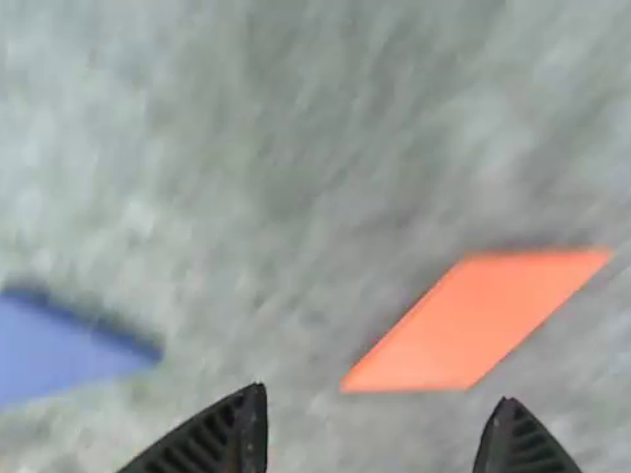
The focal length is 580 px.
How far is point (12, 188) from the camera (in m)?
0.164
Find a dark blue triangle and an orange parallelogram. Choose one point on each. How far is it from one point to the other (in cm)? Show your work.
Dark blue triangle: at (45, 351), depth: about 16.6 cm
Orange parallelogram: at (478, 318), depth: about 15.3 cm
Gap in the image plane: about 11.9 cm
Depth gap = 16.6 - 15.3 = 1.3 cm
Straight-line distance = sqrt(gap in the image plane^2 + depth gap^2) = sqrt(11.9^2 + 1.3^2) = 12.0 cm
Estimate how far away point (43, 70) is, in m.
0.155
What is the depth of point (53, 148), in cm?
16.0
